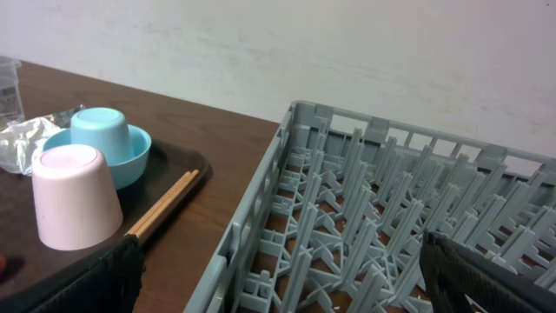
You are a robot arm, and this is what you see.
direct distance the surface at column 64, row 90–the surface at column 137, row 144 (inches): 14.1
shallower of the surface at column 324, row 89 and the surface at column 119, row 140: surface at column 119, row 140
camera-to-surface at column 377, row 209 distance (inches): 16.3
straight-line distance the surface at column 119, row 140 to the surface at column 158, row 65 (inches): 14.3
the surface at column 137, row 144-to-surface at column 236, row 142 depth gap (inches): 5.6
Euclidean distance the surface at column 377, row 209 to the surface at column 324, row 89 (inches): 10.7
